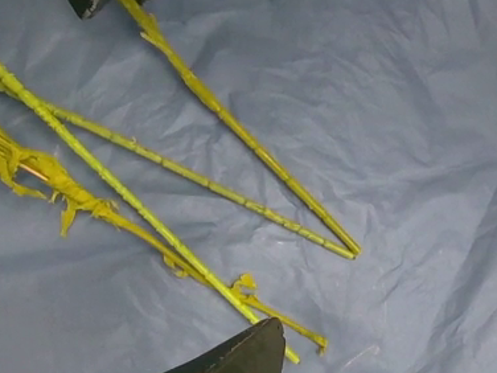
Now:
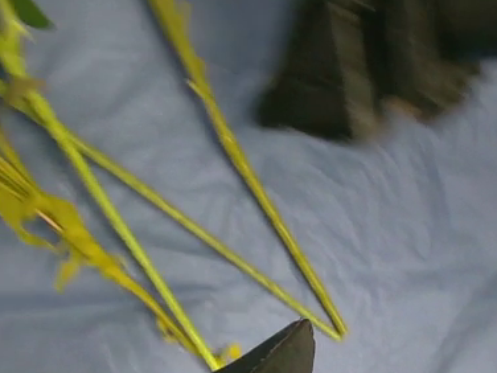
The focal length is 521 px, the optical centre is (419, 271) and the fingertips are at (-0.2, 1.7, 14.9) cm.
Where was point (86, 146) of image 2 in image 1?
[67, 114]
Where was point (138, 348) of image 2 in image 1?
[157, 288]
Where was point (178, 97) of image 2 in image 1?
[140, 54]
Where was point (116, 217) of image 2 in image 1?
[108, 172]
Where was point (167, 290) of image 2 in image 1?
[168, 231]
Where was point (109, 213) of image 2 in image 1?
[99, 170]
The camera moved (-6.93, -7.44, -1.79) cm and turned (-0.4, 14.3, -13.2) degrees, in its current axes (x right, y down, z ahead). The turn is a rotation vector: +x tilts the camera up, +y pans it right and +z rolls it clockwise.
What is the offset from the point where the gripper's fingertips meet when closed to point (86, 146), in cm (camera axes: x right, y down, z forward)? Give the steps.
Same point in image 1: (67, 114)
Lens distortion: small
With the camera's turn undone = (67, 114) rotated by (0.4, -14.3, 13.2) degrees = (-104, -38)
Shift in x = -104 - 86 = -190 px
Pixels from centre = -104 - 419 = -523 px
Depth = (focal length * move right - pixels from centre * move ahead) / shift = (521 * (-6.93) - (-523) * (-1.79)) / (-190) = (-3610.53 - 936.17) / (-190) = -4546.7 / (-190) = 23.9 cm
Right of the camera ~ -15.5 cm
Down from the camera ~ -5.8 cm
Offset = (right, down, depth) - fingertips = (-15.5, -5.8, 23.9) - (-0.2, 1.7, 14.9) = (-15.3, -7.5, 9.0) cm
If I closed now, would that point be between the fingertips? no
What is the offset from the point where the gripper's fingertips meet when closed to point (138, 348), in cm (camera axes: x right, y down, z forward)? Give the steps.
Same point in image 1: (157, 288)
Lens distortion: small
With the camera's turn undone = (157, 288) rotated by (0.4, -14.3, 13.2) degrees = (-28, 199)
Shift in x = -28 - 138 = -166 px
Pixels from centre = -28 - 419 = -447 px
Depth = (focal length * move right - pixels from centre * move ahead) / shift = (521 * (-6.93) - (-447) * (-1.79)) / (-166) = (-3610.53 - 800.13) / (-166) = -4410.66 / (-166) = 26.6 cm
Right of the camera ~ -14.5 cm
Down from the camera ~ 4.0 cm
Offset = (right, down, depth) - fingertips = (-14.5, 4.0, 26.6) - (-0.2, 1.7, 14.9) = (-14.3, 2.3, 11.7) cm
If I closed now, would that point be between the fingertips? no
